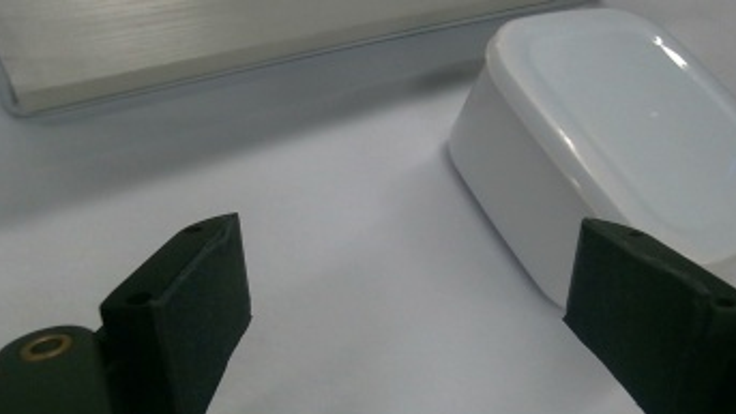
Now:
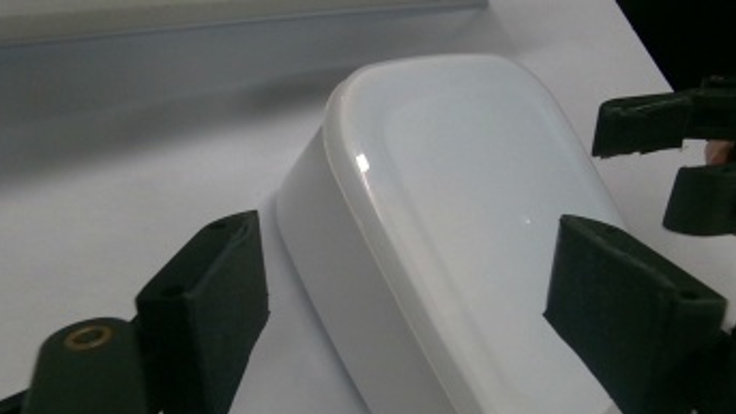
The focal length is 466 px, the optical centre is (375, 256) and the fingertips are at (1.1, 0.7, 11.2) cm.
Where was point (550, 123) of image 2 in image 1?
[667, 49]
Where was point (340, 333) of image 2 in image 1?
[507, 226]
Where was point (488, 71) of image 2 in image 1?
[607, 18]
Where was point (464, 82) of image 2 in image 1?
[588, 26]
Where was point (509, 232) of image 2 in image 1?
[640, 119]
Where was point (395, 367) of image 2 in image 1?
[558, 234]
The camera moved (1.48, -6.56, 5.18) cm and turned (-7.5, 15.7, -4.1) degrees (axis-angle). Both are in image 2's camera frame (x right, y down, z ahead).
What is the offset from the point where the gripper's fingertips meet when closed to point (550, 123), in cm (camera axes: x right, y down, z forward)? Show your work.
Same point in image 1: (667, 49)
Lens distortion: small
Corrected for the turn = (667, 49) rotated by (7.5, -15.7, 4.1) degrees = (538, 19)
Shift in y = 19 - 123 = -104 px
Pixels from centre = 19 - 256 = -237 px
Depth = (focal length · move down - pixels from centre · move ahead) / shift = (466 · (-6.56) - (-237) · 5.18) / (-104) = (-3056.96 - (-1227.66)) / (-104) = -1829.3 / (-104) = 17.6 cm
Right of the camera = (x - centre x) · depth / focal length = (550 - 375) · 17.6 / 466 = 6.6 cm
Down from the camera = (y - centre y) · depth / focal length = (123 - 256) · 17.6 / 466 = -5.0 cm
From the fingertips = (right, down, depth) - fingertips = (6.6, -5.0, 17.6) - (1.1, 0.7, 11.2) = (5.5, -5.7, 6.4) cm
If I closed now, would that point be between the fingertips? no
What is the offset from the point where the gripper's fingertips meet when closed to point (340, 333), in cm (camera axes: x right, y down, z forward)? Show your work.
Same point in image 1: (507, 226)
Lens distortion: small
Corrected for the turn = (507, 226) rotated by (7.5, -15.7, 4.1) degrees = (381, 171)
Shift in y = 171 - 333 = -162 px
Pixels from centre = 171 - 256 = -85 px
Depth = (focal length · move down - pixels from centre · move ahead) / shift = (466 · (-6.56) - (-85) · 5.18) / (-162) = (-3056.96 - (-440.3)) / (-162) = -2616.66 / (-162) = 16.2 cm
Right of the camera = (x - centre x) · depth / focal length = (340 - 375) · 16.2 / 466 = -1.2 cm
Down from the camera = (y - centre y) · depth / focal length = (333 - 256) · 16.2 / 466 = 2.7 cm
From the fingertips = (right, down, depth) - fingertips = (-1.2, 2.7, 16.2) - (1.1, 0.7, 11.2) = (-2.3, 2.0, 5.0) cm
If I closed now, would that point be between the fingertips? no
